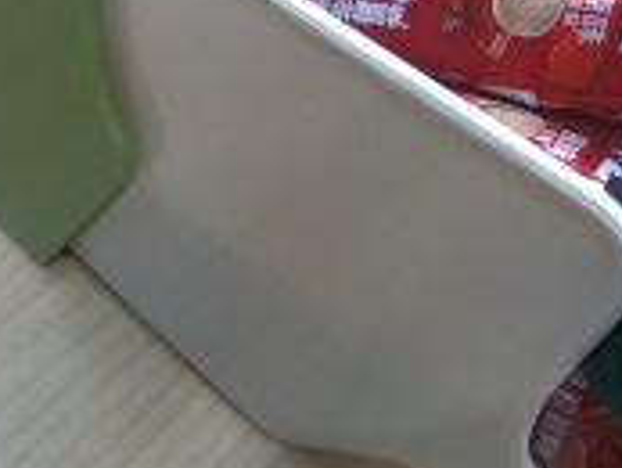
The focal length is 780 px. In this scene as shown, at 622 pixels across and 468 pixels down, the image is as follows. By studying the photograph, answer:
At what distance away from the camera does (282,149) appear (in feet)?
0.340

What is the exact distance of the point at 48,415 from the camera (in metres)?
0.175

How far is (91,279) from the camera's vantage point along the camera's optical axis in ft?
0.645

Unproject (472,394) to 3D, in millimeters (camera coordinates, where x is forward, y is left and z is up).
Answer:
(109, -20, -20)

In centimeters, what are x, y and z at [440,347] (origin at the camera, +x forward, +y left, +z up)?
(10.7, -1.6, -1.4)

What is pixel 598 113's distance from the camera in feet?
0.511

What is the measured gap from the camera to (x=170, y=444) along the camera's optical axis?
17.7 centimetres

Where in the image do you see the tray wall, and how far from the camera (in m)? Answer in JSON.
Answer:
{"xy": [346, 235], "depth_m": 0.105}

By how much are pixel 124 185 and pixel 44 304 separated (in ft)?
0.195

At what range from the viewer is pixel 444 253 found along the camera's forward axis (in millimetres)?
95

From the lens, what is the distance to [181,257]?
15.4 cm

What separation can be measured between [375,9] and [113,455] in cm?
11.5

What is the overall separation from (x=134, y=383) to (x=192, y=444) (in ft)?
0.065

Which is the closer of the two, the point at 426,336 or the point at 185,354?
the point at 426,336

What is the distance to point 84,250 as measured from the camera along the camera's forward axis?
186 millimetres

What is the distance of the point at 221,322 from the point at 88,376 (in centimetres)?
4.3

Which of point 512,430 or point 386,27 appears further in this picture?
point 386,27

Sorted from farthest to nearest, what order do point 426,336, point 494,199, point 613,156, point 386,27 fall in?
point 386,27 → point 613,156 → point 426,336 → point 494,199
